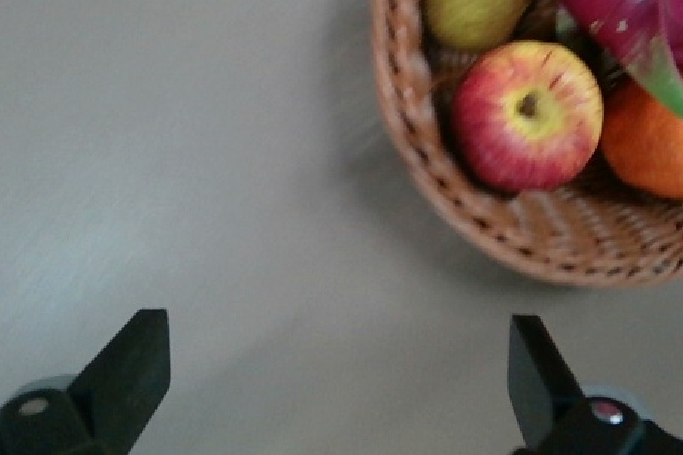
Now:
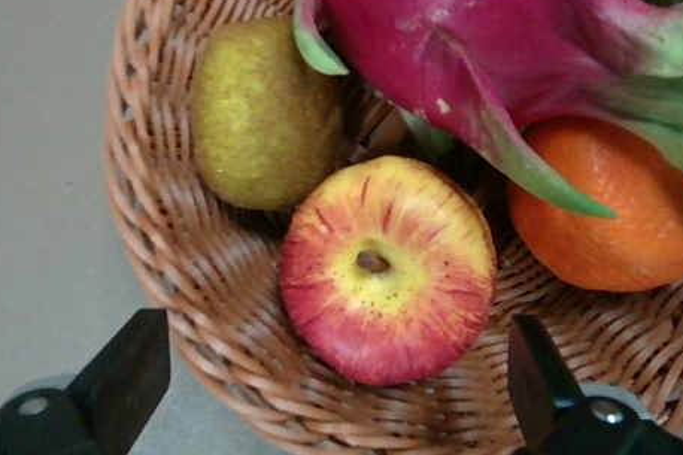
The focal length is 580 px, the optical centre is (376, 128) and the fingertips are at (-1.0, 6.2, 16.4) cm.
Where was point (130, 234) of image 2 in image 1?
[383, 22]
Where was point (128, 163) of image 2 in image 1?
out of view
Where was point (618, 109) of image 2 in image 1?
out of view
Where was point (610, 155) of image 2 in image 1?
out of view
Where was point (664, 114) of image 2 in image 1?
out of view
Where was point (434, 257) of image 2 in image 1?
[574, 116]
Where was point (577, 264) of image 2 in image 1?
[643, 163]
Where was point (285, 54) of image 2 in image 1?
out of view
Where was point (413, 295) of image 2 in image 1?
[550, 134]
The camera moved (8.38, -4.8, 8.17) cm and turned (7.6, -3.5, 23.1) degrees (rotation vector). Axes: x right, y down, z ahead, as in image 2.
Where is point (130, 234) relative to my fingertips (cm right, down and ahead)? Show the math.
Same point in image 1: (383, 22)
Lens distortion: small
Corrected for the turn = (383, 22) rotated by (-7.6, 3.5, -23.1) degrees = (391, 97)
Disparity in x = 391 - 130 = 261 px
Pixels from centre = 391 - 376 = 15 px
Depth = (focal length × move right - pixels from centre × move ahead) / disparity = (580 × 8.38 - 15 × 8.17) / 261 = (4860.4 - 122.55) / 261 = 4737.85 / 261 = 18.2 cm
Right of the camera = (x - centre x) × depth / focal length = (130 - 376) × 18.2 / 580 = -7.7 cm
Down from the camera = (y - centre y) × depth / focal length = (234 - 128) × 18.2 / 580 = 3.3 cm
Offset = (right, down, depth) - fingertips = (-7.7, 3.3, 18.2) - (-1.0, 6.2, 16.4) = (-6.7, -2.9, 1.8) cm
Between the fingers? no
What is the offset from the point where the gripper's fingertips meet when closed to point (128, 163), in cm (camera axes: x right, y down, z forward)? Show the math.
Same point in image 1: out of view, so can't triangulate
Depth by eye ≈ 18.6 cm
Right of the camera = (x - centre x) × depth / focal length = (128 - 376) × 18.6 / 580 = -8.0 cm
Down from the camera = (y - centre y) × depth / focal length = (163 - 128) × 18.6 / 580 = 1.1 cm
Offset = (right, down, depth) - fingertips = (-8.0, 1.1, 18.6) - (-1.0, 6.2, 16.4) = (-7.0, -5.1, 2.2) cm
Between the fingers? no
